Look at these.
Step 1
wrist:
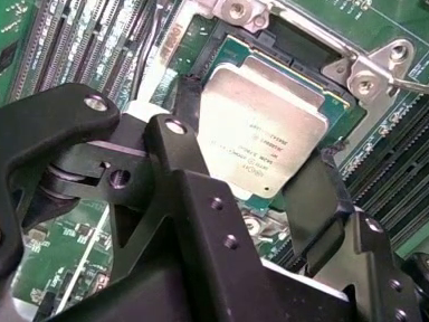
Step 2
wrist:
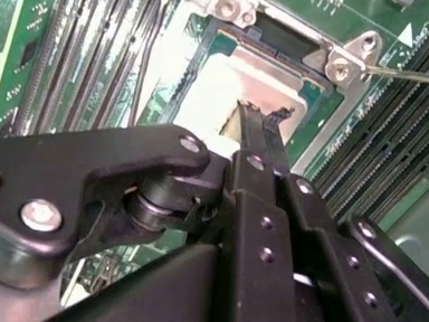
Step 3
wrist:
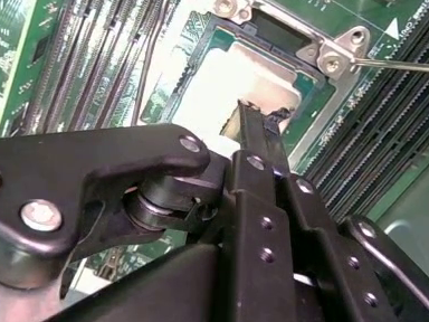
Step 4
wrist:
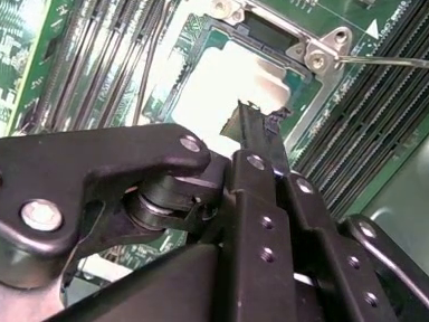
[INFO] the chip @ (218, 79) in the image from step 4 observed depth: 18.9 cm
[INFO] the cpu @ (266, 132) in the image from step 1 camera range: 14.5 cm
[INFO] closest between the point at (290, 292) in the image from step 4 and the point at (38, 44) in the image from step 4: the point at (290, 292) in the image from step 4
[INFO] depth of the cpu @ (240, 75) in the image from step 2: 16.0 cm
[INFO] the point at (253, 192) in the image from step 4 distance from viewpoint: 10.5 cm
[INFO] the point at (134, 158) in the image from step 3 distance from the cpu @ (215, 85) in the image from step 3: 8.5 cm
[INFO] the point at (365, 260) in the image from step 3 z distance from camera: 9.8 cm
